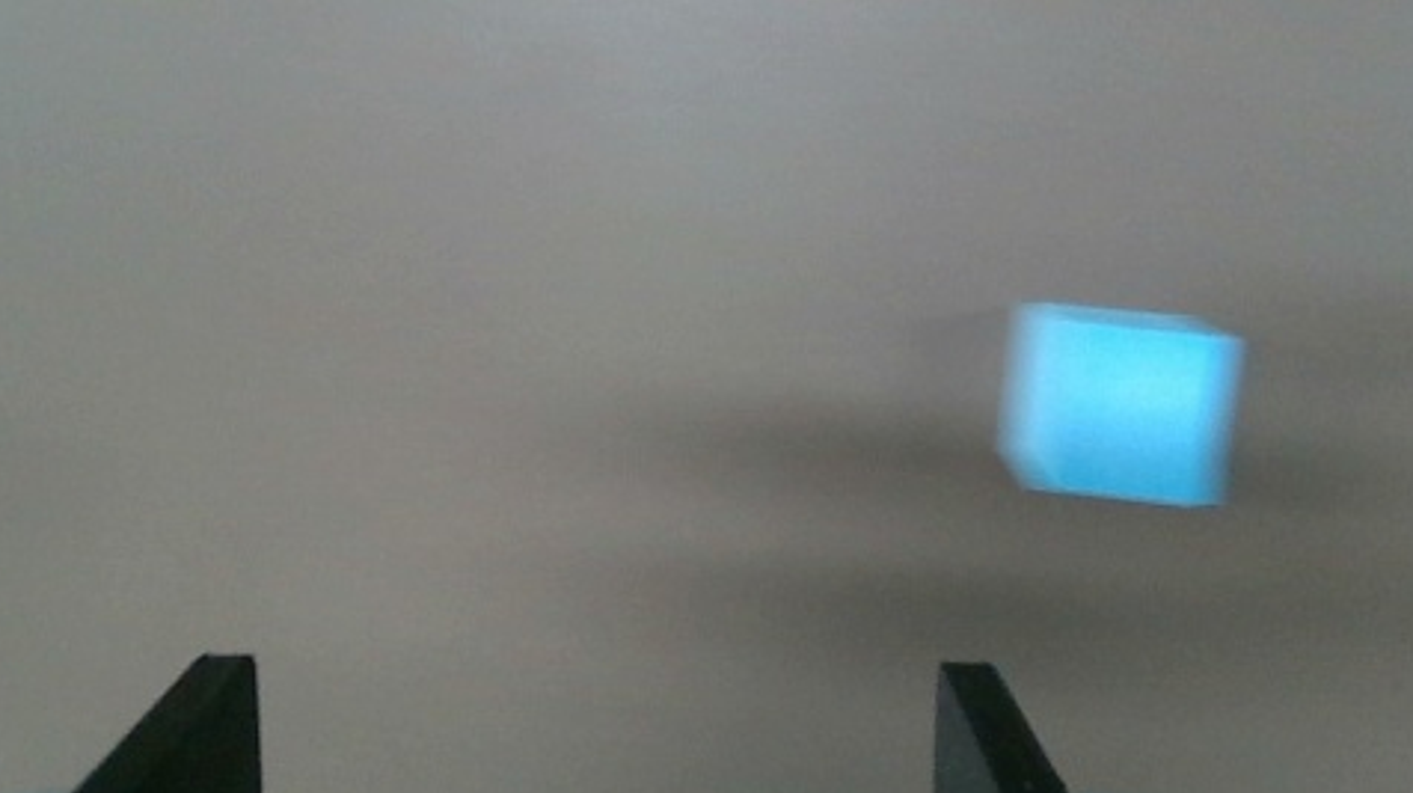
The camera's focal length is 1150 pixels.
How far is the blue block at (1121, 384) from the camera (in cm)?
39.4
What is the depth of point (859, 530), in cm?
47.9
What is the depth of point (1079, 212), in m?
0.456
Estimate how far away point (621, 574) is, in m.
0.493
